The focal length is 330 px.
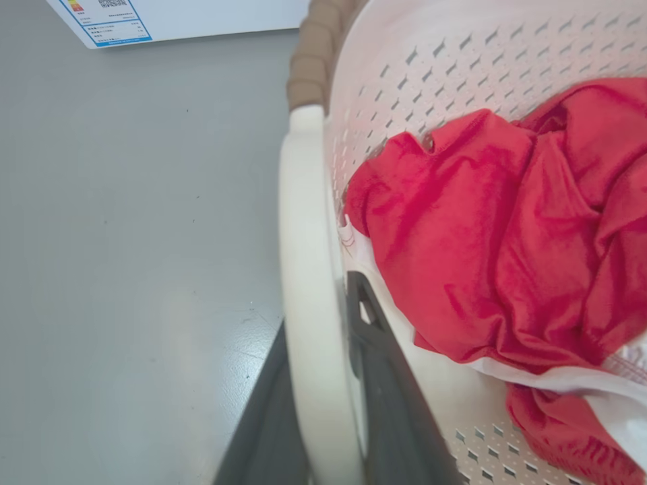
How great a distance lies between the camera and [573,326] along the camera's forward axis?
0.180m

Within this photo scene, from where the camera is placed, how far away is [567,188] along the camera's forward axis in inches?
7.19

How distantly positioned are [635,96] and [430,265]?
154 mm

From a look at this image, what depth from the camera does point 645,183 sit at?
164 millimetres

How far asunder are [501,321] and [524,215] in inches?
2.50

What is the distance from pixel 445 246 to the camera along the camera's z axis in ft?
0.627

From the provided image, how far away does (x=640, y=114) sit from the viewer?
17.4 cm

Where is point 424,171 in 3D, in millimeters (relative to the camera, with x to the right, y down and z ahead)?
(61, -43, 193)

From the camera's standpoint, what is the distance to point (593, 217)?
0.591 feet

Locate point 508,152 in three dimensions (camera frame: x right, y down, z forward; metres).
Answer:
(0.113, -0.055, 0.191)

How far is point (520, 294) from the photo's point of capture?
18.5 centimetres

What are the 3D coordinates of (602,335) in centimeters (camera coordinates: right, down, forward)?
(15.0, 5.0, 16.5)

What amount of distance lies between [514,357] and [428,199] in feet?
0.331

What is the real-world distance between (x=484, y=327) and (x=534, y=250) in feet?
0.177

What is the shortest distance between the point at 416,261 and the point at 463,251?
3.2cm

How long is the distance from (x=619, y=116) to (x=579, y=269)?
0.310 ft

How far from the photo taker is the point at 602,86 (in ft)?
0.564

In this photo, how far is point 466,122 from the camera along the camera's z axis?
7.43 inches
